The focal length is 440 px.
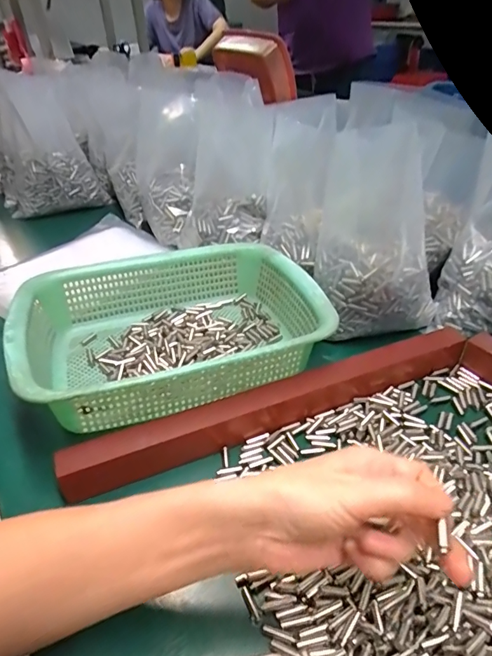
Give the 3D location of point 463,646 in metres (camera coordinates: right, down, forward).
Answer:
(0.123, 0.180, 0.248)

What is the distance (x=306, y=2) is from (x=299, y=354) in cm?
150.1

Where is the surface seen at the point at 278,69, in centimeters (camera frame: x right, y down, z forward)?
(8.9, -71.6, 121.8)

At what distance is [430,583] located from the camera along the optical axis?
0.941 feet

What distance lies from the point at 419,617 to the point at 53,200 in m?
0.798

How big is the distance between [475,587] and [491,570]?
0.016 meters

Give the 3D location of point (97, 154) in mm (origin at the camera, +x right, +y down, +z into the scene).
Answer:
(-278, -324, 823)

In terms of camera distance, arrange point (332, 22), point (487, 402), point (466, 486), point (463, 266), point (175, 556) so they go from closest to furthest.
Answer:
point (175, 556)
point (466, 486)
point (487, 402)
point (463, 266)
point (332, 22)

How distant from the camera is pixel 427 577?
0.291 meters

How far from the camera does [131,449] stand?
348mm

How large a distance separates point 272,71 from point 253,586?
129.0 centimetres

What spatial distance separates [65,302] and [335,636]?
1.351 ft

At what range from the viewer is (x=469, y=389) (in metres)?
0.438

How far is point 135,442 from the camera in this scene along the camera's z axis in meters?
0.355

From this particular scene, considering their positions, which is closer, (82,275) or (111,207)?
(82,275)

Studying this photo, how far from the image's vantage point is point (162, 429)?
0.367 m

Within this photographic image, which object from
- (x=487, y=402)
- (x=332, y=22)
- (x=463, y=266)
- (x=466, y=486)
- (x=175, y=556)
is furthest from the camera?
(x=332, y=22)

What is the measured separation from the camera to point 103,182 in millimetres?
862

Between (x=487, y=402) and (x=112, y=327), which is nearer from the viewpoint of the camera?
(x=487, y=402)

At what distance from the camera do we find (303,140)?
0.471 meters

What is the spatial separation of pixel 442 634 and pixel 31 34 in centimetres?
191.1

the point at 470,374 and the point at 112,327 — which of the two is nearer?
the point at 470,374

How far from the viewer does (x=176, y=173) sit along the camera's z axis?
688 mm
